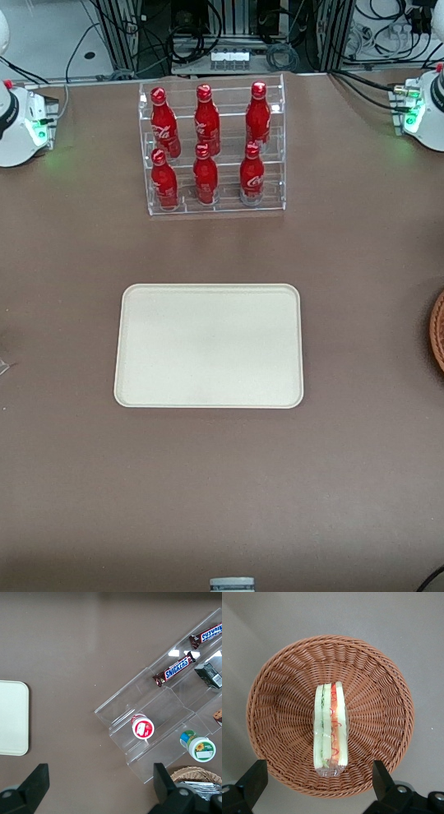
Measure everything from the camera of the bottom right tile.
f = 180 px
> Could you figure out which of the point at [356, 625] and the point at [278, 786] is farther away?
The point at [278, 786].
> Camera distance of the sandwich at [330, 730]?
Around 266 mm.
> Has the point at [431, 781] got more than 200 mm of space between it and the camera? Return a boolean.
True
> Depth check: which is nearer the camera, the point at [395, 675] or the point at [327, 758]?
The point at [327, 758].
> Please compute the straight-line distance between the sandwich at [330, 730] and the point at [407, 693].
Around 144 mm.
